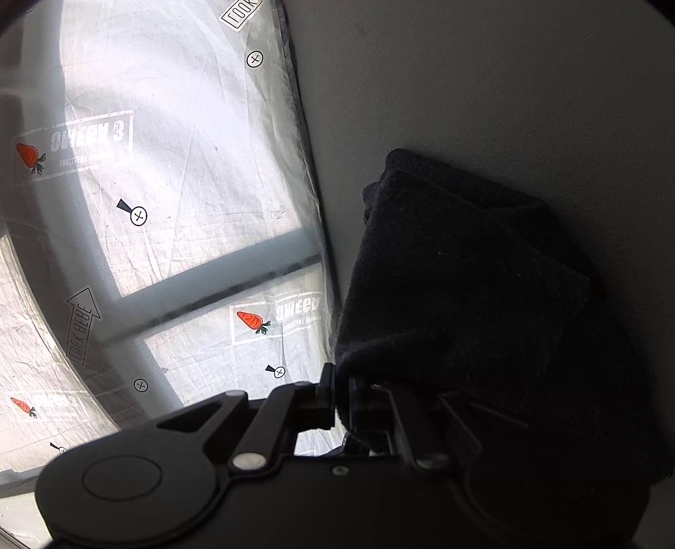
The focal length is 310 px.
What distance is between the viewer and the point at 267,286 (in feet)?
1.752

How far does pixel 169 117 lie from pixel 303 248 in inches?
12.45

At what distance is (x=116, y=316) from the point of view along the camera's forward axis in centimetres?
41.0

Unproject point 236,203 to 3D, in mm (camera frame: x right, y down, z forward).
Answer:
(-168, -139, 458)

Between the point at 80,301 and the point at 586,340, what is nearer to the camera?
the point at 586,340

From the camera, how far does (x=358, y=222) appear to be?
1.387 feet

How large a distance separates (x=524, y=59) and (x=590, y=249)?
128 millimetres

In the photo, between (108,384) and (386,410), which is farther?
(108,384)

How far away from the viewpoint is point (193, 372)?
1.703 feet

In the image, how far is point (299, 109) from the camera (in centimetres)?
43.1

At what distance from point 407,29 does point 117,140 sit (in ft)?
1.301

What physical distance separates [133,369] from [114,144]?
1.221 ft

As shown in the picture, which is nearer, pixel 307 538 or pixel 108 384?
pixel 307 538

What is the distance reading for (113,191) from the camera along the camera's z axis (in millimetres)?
346

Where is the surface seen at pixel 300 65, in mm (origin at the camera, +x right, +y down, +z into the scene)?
(-67, -342, 382)

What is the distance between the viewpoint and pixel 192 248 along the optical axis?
1.457ft

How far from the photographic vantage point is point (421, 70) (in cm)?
21.3

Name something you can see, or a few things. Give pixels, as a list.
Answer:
- sweater [464,295]
